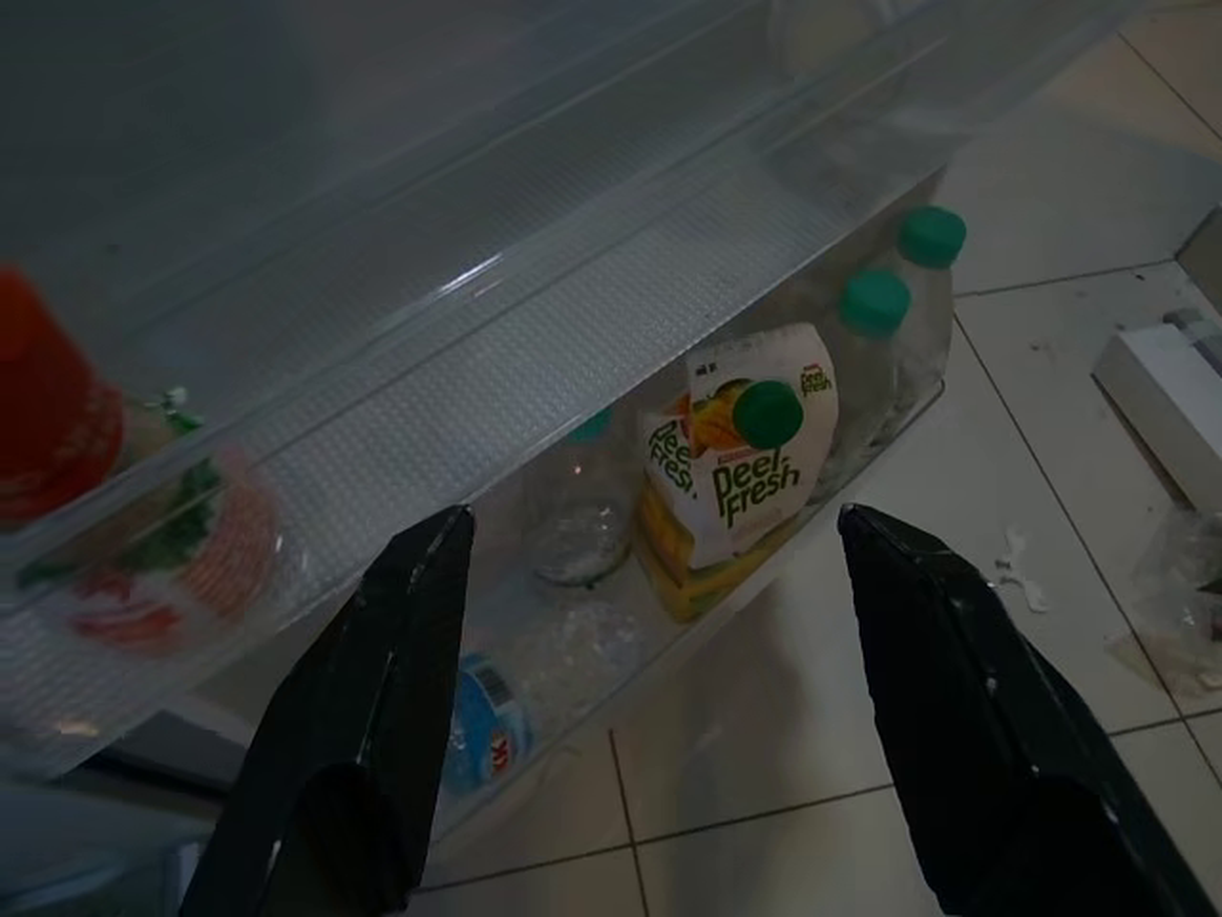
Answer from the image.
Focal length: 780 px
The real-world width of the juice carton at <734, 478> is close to 7 centimeters.
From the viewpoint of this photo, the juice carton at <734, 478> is 32 centimeters away.
